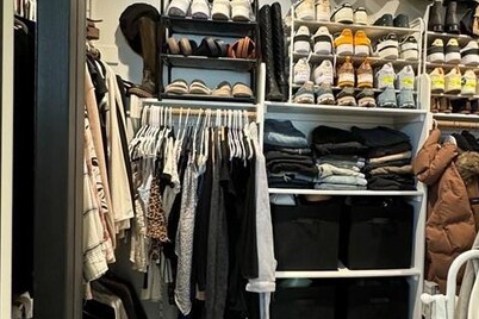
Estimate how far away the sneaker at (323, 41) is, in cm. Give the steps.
Opposite edges: (322, 26), (323, 57)
Real span across the line of sight ≈ 14.8 cm
Apparent span = √((323 − 322)² + (57 − 26)²) = 31 px
Focal length ≈ 400 px
Depth = focal length × real span ÷ apparent span = 400 × 14.8 ÷ 31 = 191.0 cm
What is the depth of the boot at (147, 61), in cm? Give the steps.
Opposite edges: (148, 16), (149, 95)
Real span across the line of sight ≈ 36.7 cm
Apparent span = √((149 − 148)² + (95 − 16)²) = 79 px
Depth = focal length × real span ÷ apparent span = 400 × 36.7 ÷ 79 = 185.8 cm
